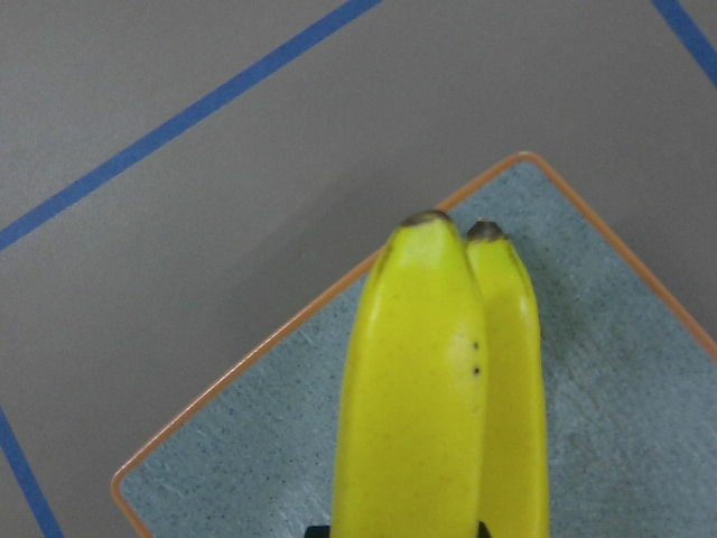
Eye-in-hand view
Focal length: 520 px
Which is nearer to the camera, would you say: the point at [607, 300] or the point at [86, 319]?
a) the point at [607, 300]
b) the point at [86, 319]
a
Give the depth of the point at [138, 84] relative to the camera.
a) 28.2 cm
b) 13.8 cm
a
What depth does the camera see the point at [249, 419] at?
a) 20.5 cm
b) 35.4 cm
a
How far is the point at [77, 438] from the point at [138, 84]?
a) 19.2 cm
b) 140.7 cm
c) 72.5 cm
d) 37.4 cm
a
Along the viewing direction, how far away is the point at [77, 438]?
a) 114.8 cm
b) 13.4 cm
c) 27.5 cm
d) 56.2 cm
c
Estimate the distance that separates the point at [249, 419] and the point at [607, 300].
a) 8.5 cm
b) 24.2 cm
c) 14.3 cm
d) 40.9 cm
c
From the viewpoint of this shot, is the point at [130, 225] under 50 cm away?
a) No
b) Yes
b
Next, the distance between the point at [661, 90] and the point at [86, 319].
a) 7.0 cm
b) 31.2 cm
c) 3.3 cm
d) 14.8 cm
b
